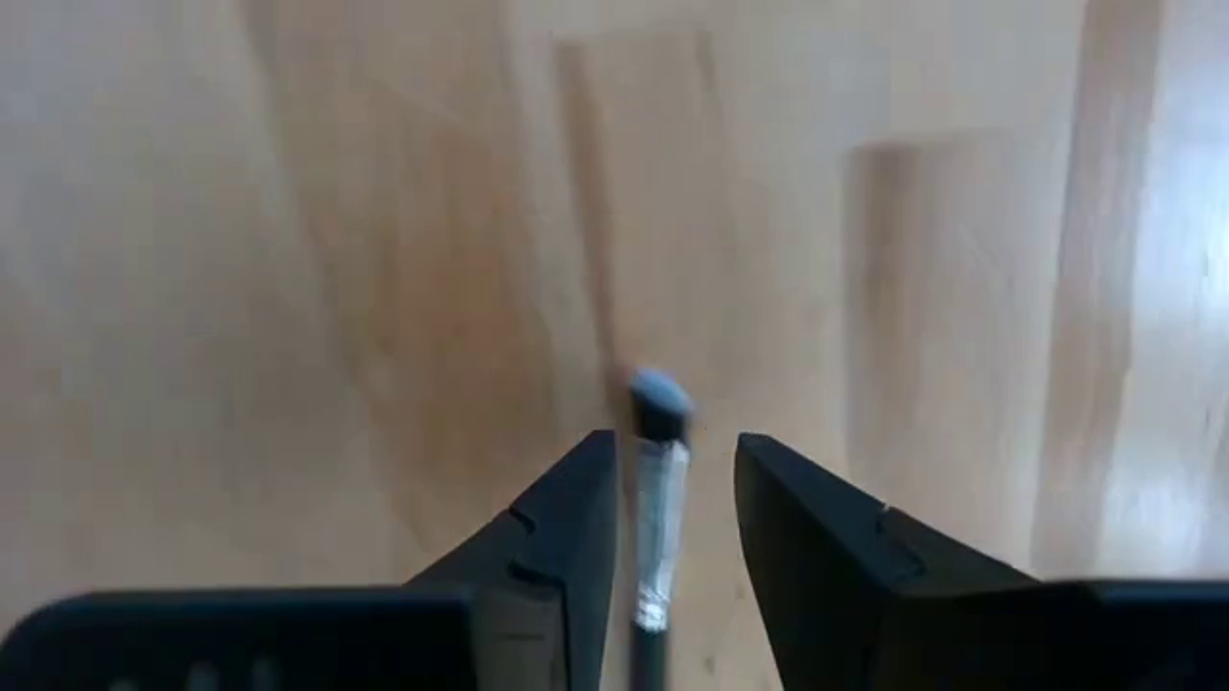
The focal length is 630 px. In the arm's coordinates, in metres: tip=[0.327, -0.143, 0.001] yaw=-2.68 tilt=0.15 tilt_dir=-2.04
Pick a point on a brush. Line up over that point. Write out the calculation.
Brush: pixel (657, 461)
Spot straight below the gripper: (675, 430)
Offset right in the picture ≈ -0.004 m
Offset up in the picture ≈ -0.007 m
Picture right, in the arm's axes = (cos(yaw), sin(yaw)) = (cos(-2.68), sin(-2.68)) = (-0.895, -0.445)
Picture up, in the arm's axes = (-sin(yaw), cos(yaw)) = (0.445, -0.895)
Move = offset right × picture right + offset up × picture up = -0.004 × (-0.895, -0.445) + (-0.007) × (0.445, -0.895) = (0.000, 0.008) m
New position = tip + move = (0.327, -0.143) + (0.000, 0.008) = (0.327, -0.135) m
Length of the move = √(0.000² + 0.008²) = 0.008 m
Lined up already (within 0.02 m)? 0.008 < 0.02, so yes
